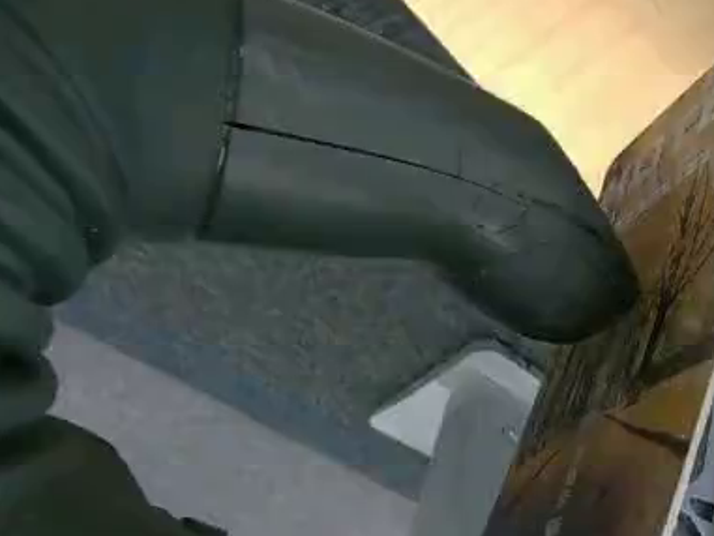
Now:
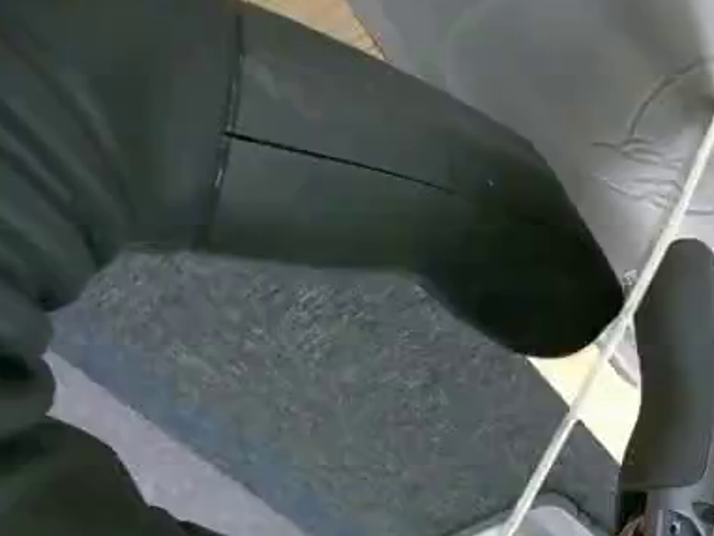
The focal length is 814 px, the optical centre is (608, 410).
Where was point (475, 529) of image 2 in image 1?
[414, 387]
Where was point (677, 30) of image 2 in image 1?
out of view
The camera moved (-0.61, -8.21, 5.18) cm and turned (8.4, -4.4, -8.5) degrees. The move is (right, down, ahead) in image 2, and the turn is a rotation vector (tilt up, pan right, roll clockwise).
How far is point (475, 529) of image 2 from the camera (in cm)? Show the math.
In image 1: (414, 387)
Lens distortion: small
With the camera's turn undone = (414, 387) rotated by (-8.4, 4.4, 8.5) degrees = (475, 482)
Disparity in y = 482 - 529 = -47 px
Pixels from centre = 482 - 410 = 72 px
Depth = (focal length · move down - pixels from centre · move ahead) / disparity = (814 · (-8.21) - 72 · 5.18) / (-47) = (-6682.94 - 372.96) / (-47) = -7055.9 / (-47) = 150.1 cm
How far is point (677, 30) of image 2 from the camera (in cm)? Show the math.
In image 1: out of view, so can't triangulate
Estimated depth ≈ 12.4 cm
